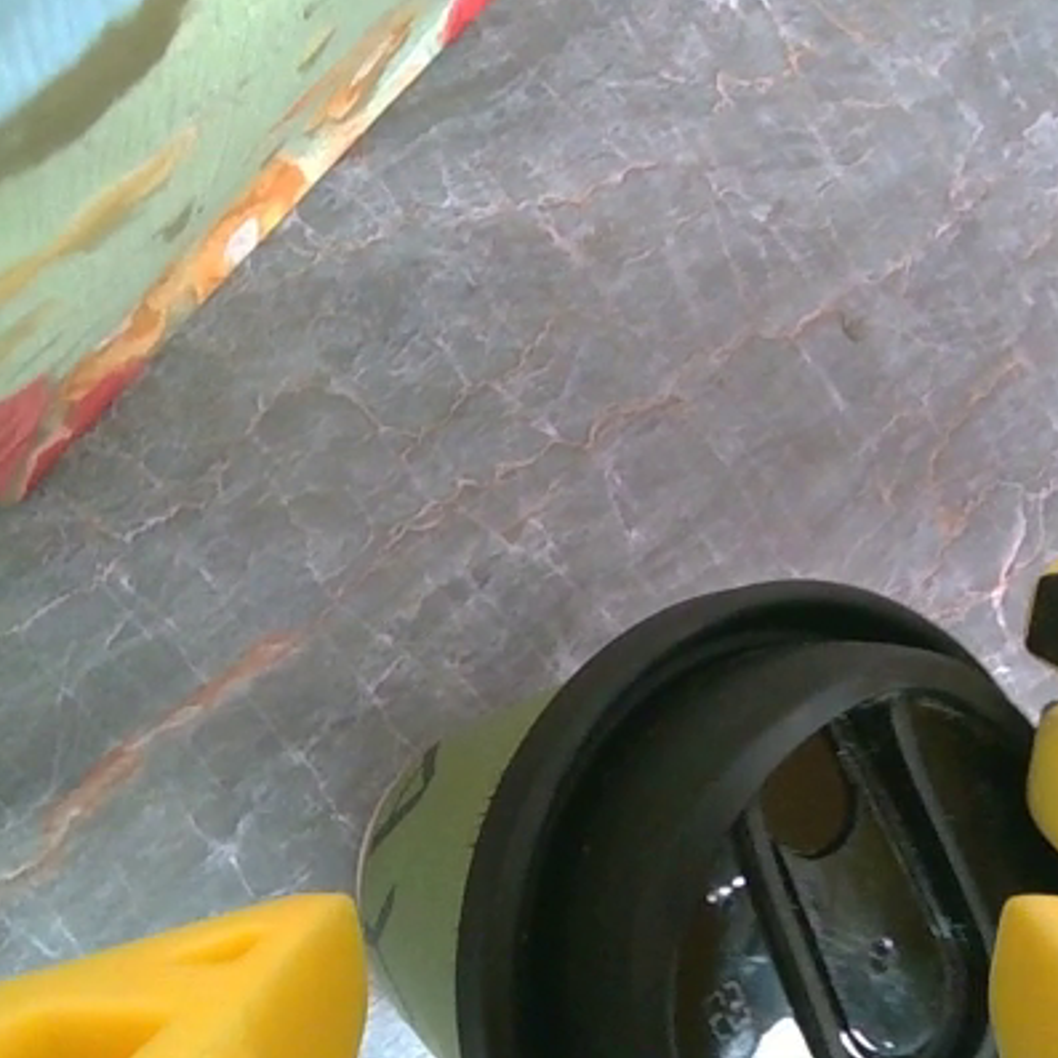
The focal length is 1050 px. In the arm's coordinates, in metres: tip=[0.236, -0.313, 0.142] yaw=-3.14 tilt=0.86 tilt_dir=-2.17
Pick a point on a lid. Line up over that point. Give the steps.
Lid: pixel (731, 902)
Spot straight below the gripper: (635, 936)
Offset right in the image ≈ 0.012 m
Offset up in the image ≈ 0.002 m
Image right, in the arm's axes = (cos(yaw), sin(yaw)) = (cos(-3.14), sin(-3.14)) = (-1.000, -0.002)
Image up, in the arm's axes = (-sin(yaw), cos(yaw)) = (0.002, -1.000)
Move = offset right * image right + offset up * image up = 0.012 * (-1.000, -0.002) + 0.002 * (0.002, -1.000) = (-0.012, -0.002) m
Goal = tip + move = (0.236, -0.313) + (-0.012, -0.002) = (0.224, -0.315) m
Length of the move = sqrt((-0.012)^2 + (-0.002)^2) = 0.012 m
Already lined up (within 0.02 m)? 0.012 < 0.02, so yes
